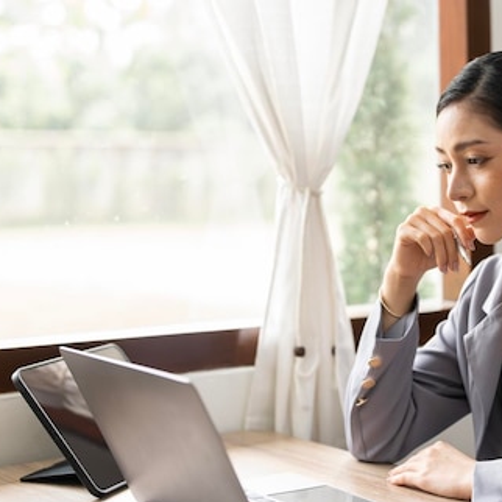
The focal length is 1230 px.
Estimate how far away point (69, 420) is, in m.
1.952
